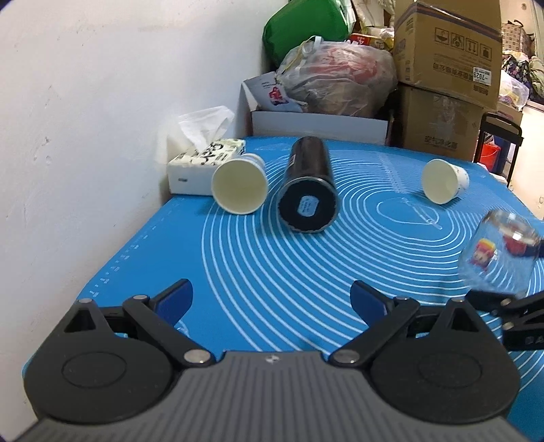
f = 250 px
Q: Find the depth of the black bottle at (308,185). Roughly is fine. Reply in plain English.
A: That's 258 millimetres.
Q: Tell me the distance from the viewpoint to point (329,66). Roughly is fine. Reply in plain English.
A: The camera is 610 millimetres from point (329,66).
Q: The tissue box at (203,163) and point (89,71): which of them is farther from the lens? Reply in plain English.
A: The tissue box at (203,163) is the farther one.
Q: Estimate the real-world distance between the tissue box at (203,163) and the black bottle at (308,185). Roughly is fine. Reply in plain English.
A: It's about 161 millimetres.
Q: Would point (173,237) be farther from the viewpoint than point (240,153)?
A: no
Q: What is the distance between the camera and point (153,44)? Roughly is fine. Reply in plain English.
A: Estimated at 270 millimetres.
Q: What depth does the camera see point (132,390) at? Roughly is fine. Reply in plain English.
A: Somewhere near 42 millimetres.
